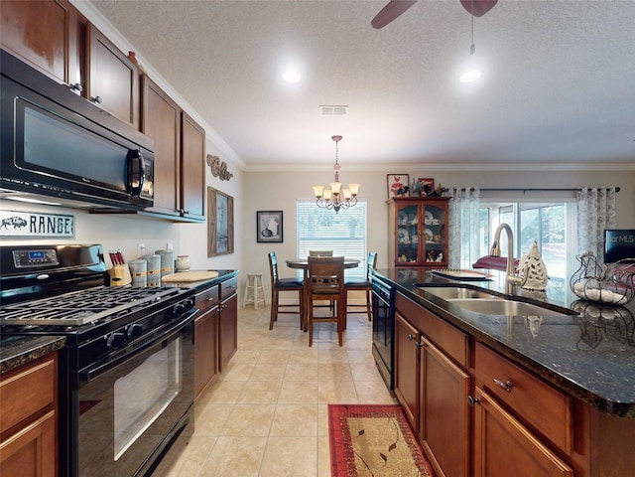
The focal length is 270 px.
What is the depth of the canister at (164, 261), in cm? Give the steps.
Endpoints: (162, 249), (162, 276)
Physical span ≈ 21.8 cm
Span in pixels = 276 - 249 = 27 px
Depth = focal length × physical span / span in pixels = 270 × 21.8 / 27 = 218.0 cm
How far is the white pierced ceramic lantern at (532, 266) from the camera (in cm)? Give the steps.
Endpoints: (531, 244), (545, 291)
Physical span ≈ 27.5 cm
Span in pixels = √((545 - 531)² + (291 - 244)²) = 49 px
Depth = focal length × physical span / span in pixels = 270 × 27.5 / 49 = 151.5 cm
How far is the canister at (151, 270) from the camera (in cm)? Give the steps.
Endpoints: (151, 254), (154, 286)
Physical span ≈ 22.8 cm
Span in pixels = √((154 - 151)² + (286 - 254)²) = 32 px
Depth = focal length × physical span / span in pixels = 270 × 22.8 / 32 = 192.4 cm
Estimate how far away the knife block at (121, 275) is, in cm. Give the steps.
Endpoints: (109, 275), (131, 275)
Physical span ≈ 12.9 cm
Span in pixels = 131 - 109 = 22 px
Depth = focal length × physical span / span in pixels = 270 × 12.9 / 22 = 158.3 cm
